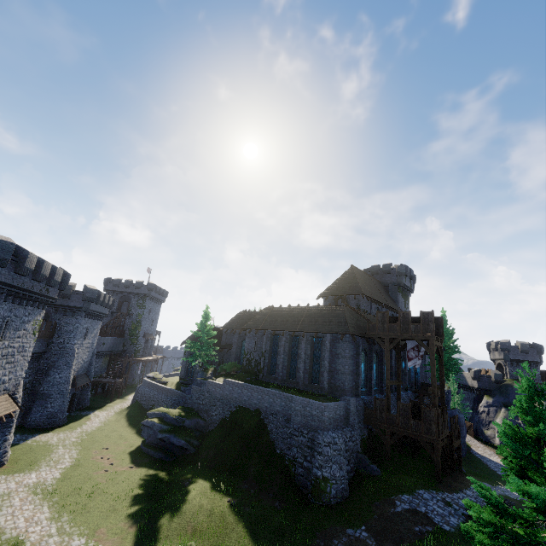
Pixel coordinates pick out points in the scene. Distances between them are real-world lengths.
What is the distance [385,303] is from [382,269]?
10.3 metres

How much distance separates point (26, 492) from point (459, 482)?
3303cm

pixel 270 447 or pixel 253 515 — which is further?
pixel 270 447

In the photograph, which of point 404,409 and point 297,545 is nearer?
point 297,545

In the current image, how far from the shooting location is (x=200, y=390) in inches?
1305

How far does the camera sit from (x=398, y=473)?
21.6m

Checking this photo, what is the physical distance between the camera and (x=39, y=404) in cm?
3278

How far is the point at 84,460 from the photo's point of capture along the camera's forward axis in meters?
25.4

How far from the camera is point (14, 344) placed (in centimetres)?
2303

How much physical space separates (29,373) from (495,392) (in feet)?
239

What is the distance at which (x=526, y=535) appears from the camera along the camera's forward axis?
7.68 meters

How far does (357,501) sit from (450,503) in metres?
6.08

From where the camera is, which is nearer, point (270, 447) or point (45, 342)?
point (270, 447)

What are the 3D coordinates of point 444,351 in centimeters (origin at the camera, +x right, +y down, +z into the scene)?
(2914, 1330, 4650)

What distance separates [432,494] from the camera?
1895 centimetres

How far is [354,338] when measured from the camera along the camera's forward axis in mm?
26859

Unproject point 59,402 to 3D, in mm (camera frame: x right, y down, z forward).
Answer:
(-26298, 15905, 33594)

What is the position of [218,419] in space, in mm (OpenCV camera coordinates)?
(-5773, 15592, 29094)

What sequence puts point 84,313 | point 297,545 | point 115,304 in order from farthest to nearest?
point 115,304 → point 84,313 → point 297,545

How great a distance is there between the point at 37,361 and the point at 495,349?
7627 cm

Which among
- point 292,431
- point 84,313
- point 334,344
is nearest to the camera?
point 292,431

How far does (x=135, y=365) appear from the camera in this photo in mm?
60000

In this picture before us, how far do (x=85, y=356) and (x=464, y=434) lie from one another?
55470 millimetres
